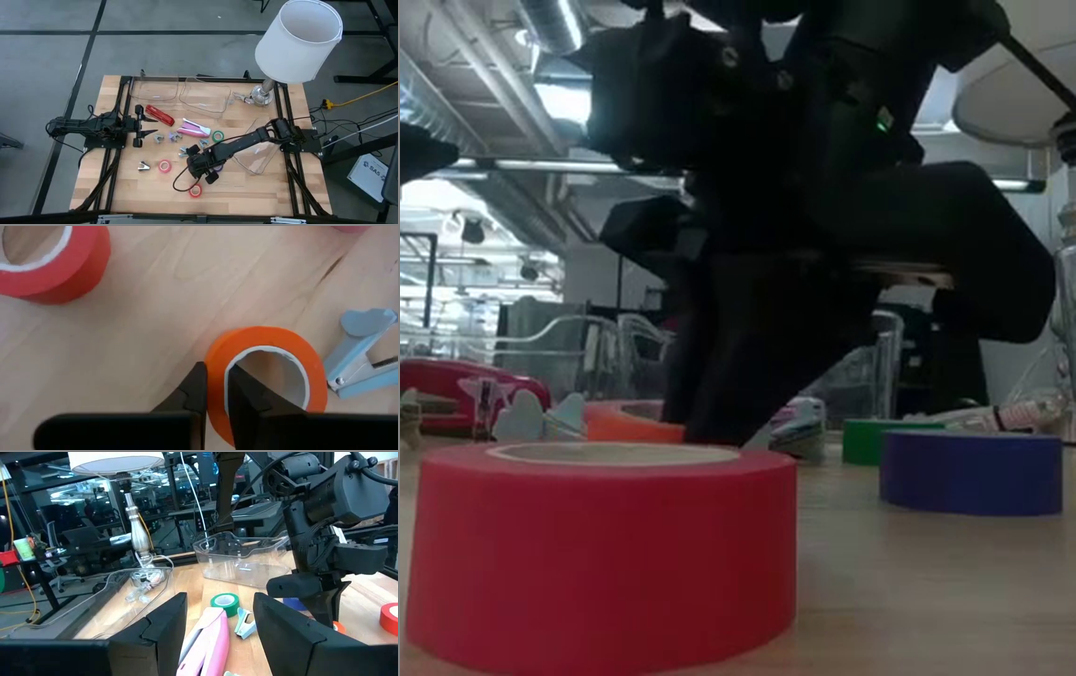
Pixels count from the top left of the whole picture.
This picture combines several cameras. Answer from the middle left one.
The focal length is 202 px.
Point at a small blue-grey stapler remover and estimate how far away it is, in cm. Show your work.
Location: (363, 356)
Edge pixels: (361, 311), (361, 392)
Span in pixels = 392 − 311 = 81 px
Actual span ≈ 4.8 cm
Distance from the camera = focal length × actual span ÷ span in pixels = 202 × 4.8 ÷ 81 = 12.0 cm
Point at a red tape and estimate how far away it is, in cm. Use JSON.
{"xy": [50, 257], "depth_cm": 8.1}
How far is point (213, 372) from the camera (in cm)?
9.5
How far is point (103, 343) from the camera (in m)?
0.106
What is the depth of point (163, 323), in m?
0.112
